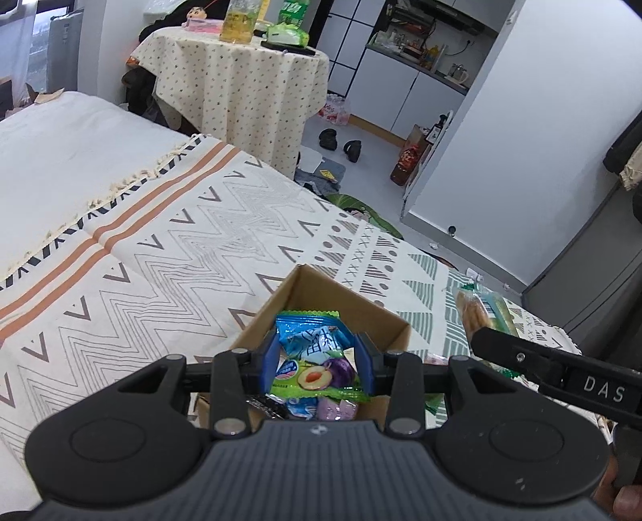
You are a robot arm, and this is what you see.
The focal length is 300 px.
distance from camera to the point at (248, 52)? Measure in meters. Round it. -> 0.6 m
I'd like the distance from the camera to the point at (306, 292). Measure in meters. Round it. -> 0.4 m
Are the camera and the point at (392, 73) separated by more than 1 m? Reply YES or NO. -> YES
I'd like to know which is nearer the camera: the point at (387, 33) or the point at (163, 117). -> the point at (163, 117)
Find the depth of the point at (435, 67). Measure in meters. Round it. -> 2.2 m
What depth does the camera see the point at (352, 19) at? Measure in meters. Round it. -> 2.2 m
